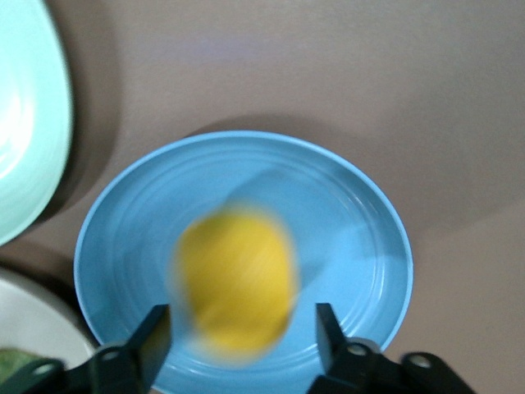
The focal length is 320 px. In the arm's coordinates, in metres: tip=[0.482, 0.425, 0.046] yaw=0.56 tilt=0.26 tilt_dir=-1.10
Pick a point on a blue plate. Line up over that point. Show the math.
Blue plate: pixel (353, 247)
Spot straight below the gripper: (248, 271)
Gap right in the image ≈ 0.065 m
Gap up in the image ≈ 0.015 m
Image right, in the arm's axes = (cos(yaw), sin(yaw)) = (cos(0.56), sin(0.56)) = (0.847, 0.531)
Image up, in the arm's axes = (-sin(yaw), cos(yaw)) = (-0.531, 0.847)
Move = gap right × image right + gap up × image up = 0.065 × (0.847, 0.531) + 0.015 × (-0.531, 0.847) = (0.047, 0.047) m
Goal = tip + move = (0.482, 0.425) + (0.047, 0.047) = (0.529, 0.472) m
Length of the move = √(0.047² + 0.047²) = 0.066 m
Lined up before the move (within 0.02 m)? 0.066 ≥ 0.02, so no
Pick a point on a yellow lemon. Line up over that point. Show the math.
Yellow lemon: pixel (236, 280)
Spot straight below the gripper: (248, 271)
Gap right in the image ≈ -0.008 m
Gap up in the image ≈ -0.007 m
Image right, in the arm's axes = (cos(yaw), sin(yaw)) = (cos(0.56), sin(0.56)) = (0.847, 0.531)
Image up, in the arm's axes = (-sin(yaw), cos(yaw)) = (-0.531, 0.847)
Move = gap right × image right + gap up × image up = -0.008 × (0.847, 0.531) + (-0.007) × (-0.531, 0.847) = (-0.003, -0.010) m
Goal = tip + move = (0.482, 0.425) + (-0.003, -0.010) = (0.479, 0.415) m
Length of the move = √((-0.003)² + (-0.010)²) = 0.010 m
Lined up before the move (within 0.02 m)? 0.010 < 0.02, so yes
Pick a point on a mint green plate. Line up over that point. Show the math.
Mint green plate: pixel (29, 123)
Spot straight below the gripper: (248, 271)
Gap right in the image ≈ -0.120 m
Gap up in the image ≈ 0.091 m
Image right, in the arm's axes = (cos(yaw), sin(yaw)) = (cos(0.56), sin(0.56)) = (0.847, 0.531)
Image up, in the arm's axes = (-sin(yaw), cos(yaw)) = (-0.531, 0.847)
Move = gap right × image right + gap up × image up = -0.120 × (0.847, 0.531) + 0.091 × (-0.531, 0.847) = (-0.150, 0.013) m
Goal = tip + move = (0.482, 0.425) + (-0.150, 0.013) = (0.332, 0.438) m
Length of the move = √((-0.150)² + 0.013²) = 0.151 m
Lined up before the move (within 0.02 m)? 0.151 ≥ 0.02, so no
